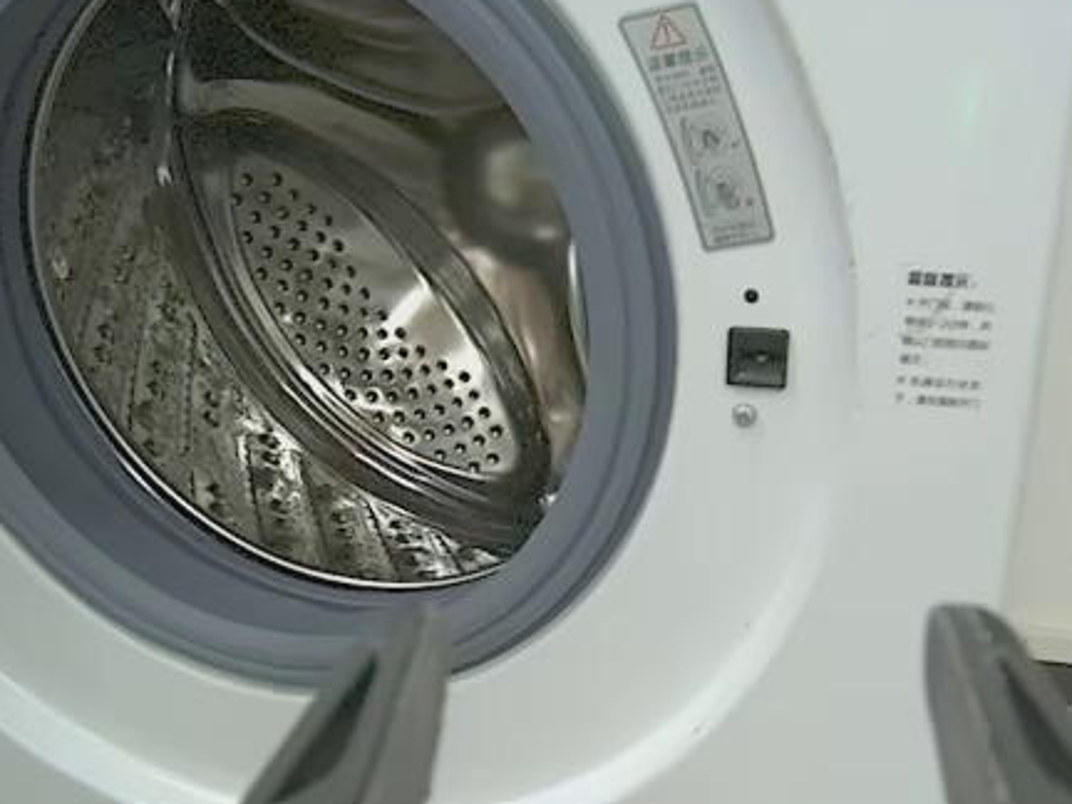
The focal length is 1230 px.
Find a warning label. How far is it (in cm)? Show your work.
Position in the image: (663, 33)
Endpoints: (658, 8), (745, 243)
Apparent span = sqrt((745 - 658)^2 + (243 - 8)^2) = 251 px
True span ≈ 8.2 cm
Distance = focal length * true span / apparent span = 1230 * 8.2 / 251 = 40.2 cm
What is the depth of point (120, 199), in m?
0.802
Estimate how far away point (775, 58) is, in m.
0.398
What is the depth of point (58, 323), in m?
0.589
